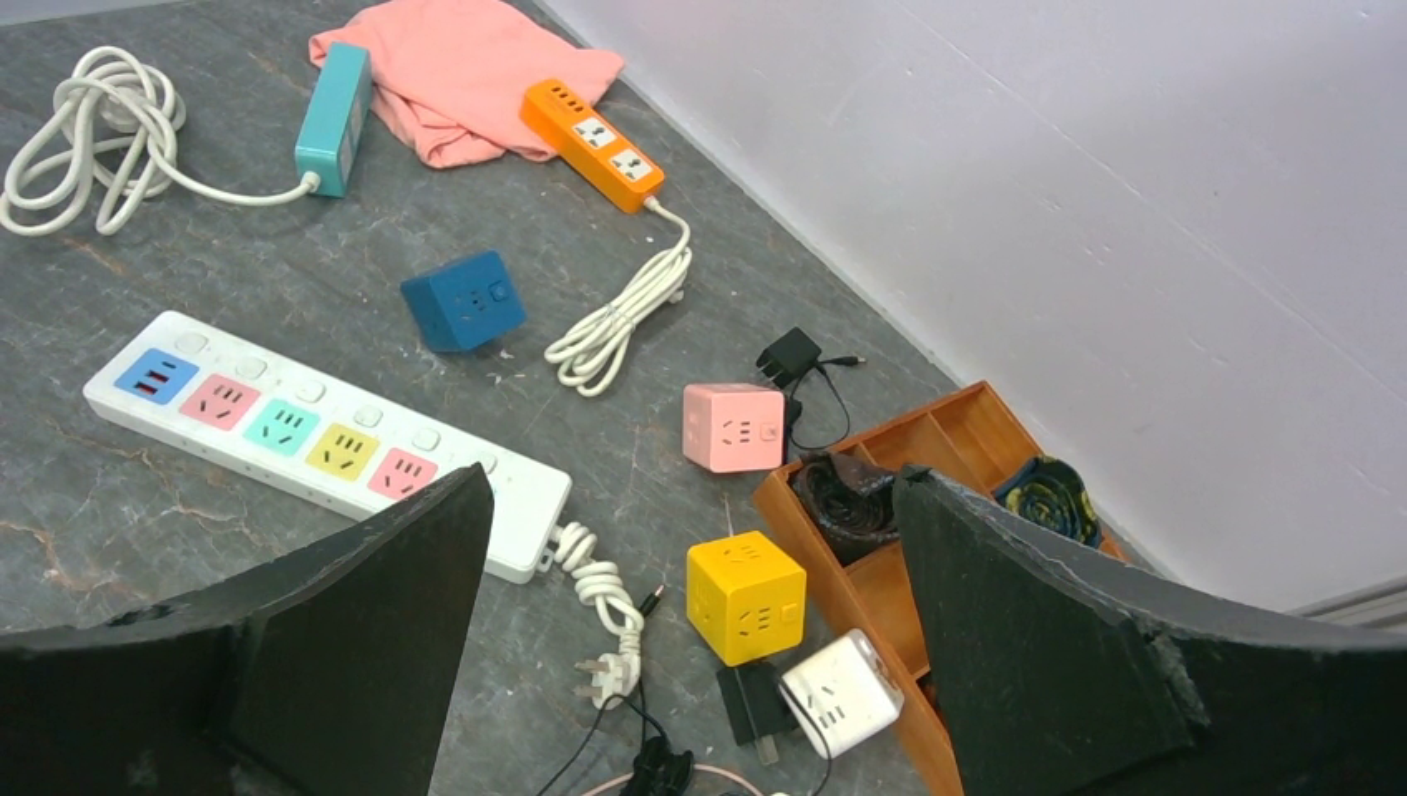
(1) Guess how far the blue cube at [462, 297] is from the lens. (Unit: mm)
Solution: approx. 514 millimetres
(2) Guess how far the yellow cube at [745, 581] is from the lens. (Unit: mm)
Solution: approx. 447 millimetres
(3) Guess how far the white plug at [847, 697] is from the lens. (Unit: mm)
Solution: approx. 443 millimetres
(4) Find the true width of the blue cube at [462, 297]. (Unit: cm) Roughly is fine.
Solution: approx. 8 centimetres
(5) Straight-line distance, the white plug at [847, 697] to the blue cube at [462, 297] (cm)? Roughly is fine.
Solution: approx. 37 centimetres
